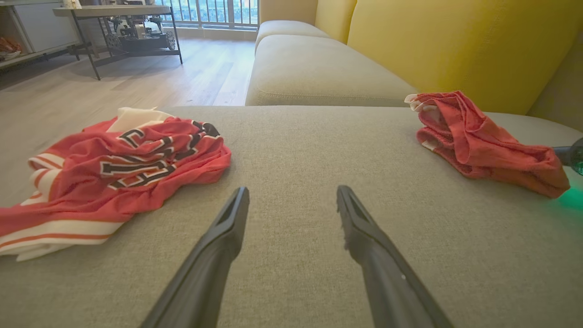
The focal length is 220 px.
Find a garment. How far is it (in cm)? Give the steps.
Pixel: (460, 135)
Opposite edges: (466, 176), (498, 126)
Apparent size = √((498 - 466)² + (176 - 126)²) = 59 px
Real size ≈ 6.6 cm
Distance from the camera = focal length · real size / apparent size = 220 · 6.6 / 59 = 24.6 cm
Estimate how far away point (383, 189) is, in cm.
25.5
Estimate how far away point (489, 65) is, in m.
0.588
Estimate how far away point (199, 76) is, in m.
1.811
